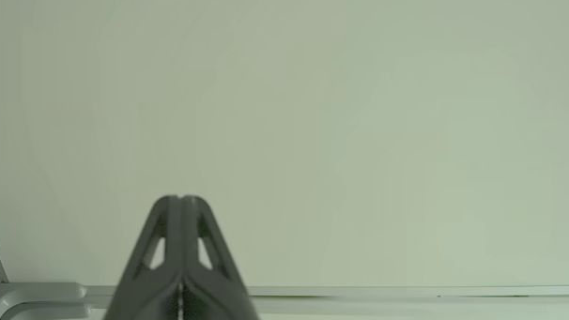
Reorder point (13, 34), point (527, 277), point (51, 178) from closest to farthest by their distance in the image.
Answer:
point (13, 34)
point (51, 178)
point (527, 277)

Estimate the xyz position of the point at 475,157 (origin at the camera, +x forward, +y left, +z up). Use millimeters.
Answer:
(784, -283, 1)

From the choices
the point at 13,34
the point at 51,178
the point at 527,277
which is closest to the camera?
the point at 13,34

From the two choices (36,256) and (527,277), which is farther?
(527,277)

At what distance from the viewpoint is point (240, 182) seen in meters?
0.787

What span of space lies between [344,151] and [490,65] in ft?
0.720

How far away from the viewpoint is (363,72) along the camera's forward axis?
70.7 centimetres

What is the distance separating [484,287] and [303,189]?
0.413 meters

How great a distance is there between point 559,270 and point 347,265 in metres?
0.382

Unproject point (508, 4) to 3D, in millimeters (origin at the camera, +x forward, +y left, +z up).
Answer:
(675, -274, 192)

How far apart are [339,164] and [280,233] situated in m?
0.161

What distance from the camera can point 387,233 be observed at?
84.9 centimetres

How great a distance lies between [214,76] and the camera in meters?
0.700

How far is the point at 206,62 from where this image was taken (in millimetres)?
688

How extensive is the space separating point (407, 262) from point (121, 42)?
62.3 centimetres

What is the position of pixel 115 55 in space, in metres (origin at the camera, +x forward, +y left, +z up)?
(0.657, 0.243, 0.156)

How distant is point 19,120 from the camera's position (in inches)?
26.28

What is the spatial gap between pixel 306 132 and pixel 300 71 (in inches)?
3.80

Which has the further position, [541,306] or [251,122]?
[541,306]

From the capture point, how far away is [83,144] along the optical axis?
27.91 inches

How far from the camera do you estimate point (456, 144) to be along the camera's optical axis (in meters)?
0.772

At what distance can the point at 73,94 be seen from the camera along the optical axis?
2.190 ft

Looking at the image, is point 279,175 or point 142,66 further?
point 279,175
